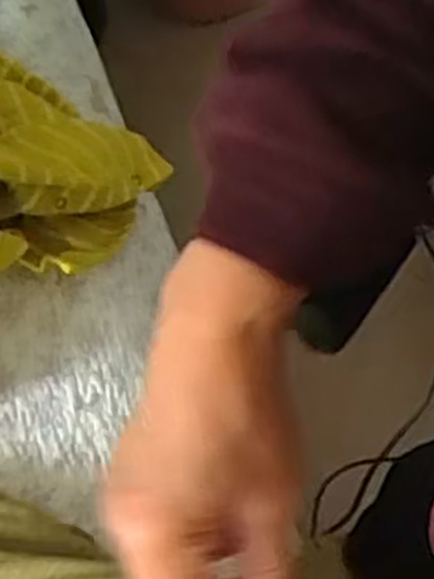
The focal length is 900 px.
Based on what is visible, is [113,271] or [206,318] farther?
[113,271]

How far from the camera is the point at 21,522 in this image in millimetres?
596

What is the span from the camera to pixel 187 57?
1629mm

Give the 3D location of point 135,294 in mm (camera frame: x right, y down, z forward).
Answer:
(-66, 4, 721)

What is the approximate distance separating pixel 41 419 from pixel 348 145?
1.341ft

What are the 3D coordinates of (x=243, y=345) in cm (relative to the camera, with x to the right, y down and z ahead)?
(0.9, 2.0, 32.5)

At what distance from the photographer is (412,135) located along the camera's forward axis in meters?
0.332

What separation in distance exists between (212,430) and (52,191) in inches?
15.65

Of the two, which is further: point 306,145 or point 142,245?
point 142,245

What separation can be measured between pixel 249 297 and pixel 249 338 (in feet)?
0.048

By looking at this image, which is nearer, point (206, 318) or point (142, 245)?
point (206, 318)

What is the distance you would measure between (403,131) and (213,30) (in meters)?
1.366

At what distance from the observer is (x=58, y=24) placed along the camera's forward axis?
89.1 cm

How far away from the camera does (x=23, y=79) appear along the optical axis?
0.797 metres

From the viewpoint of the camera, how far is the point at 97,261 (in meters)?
0.695

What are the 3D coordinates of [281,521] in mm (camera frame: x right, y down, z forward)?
(24, 86, 332)

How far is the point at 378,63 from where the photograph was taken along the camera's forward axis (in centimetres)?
32.1

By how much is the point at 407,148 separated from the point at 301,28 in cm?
5.9

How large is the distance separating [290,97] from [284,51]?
0.055 ft

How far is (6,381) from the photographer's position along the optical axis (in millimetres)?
677

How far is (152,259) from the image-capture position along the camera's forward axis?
2.453 feet
